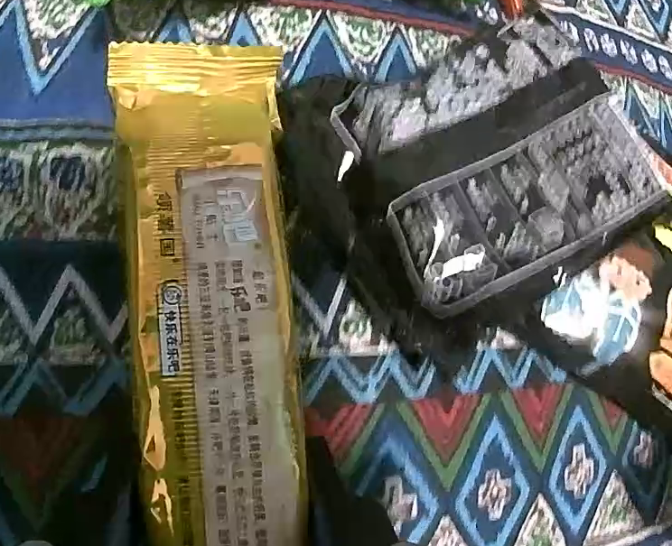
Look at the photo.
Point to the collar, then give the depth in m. I can't tell, because I don't see any collar.
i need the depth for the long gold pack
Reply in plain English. About 0.097 metres.
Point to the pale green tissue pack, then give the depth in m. I don't see a pale green tissue pack.
